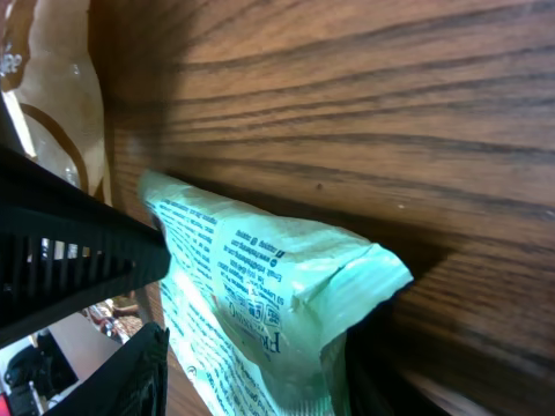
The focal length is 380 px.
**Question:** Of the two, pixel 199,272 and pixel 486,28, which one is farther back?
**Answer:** Pixel 199,272.

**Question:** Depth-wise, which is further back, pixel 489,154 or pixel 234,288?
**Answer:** Pixel 234,288.

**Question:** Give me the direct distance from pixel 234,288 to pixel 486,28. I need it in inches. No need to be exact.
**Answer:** 3 in.

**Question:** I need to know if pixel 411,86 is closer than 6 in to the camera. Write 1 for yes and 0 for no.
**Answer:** 1

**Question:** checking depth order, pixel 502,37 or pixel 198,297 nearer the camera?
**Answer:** Pixel 502,37.

